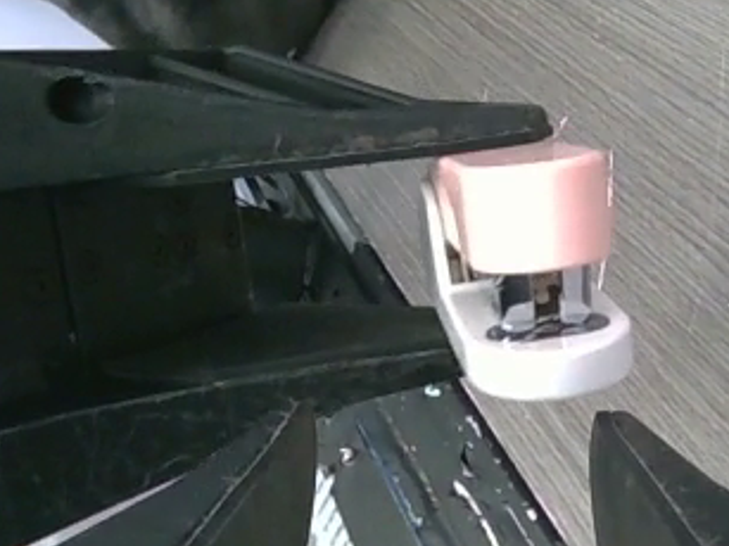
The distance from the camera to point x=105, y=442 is 16 cm.
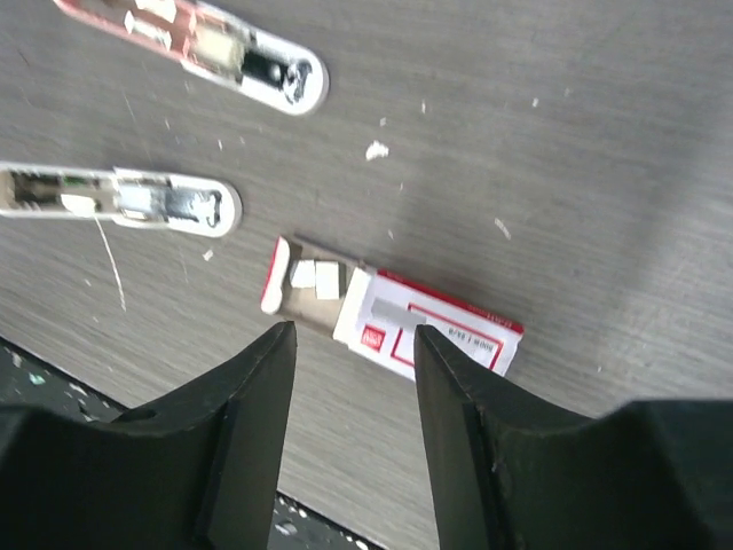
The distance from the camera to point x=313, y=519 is 25 cm.
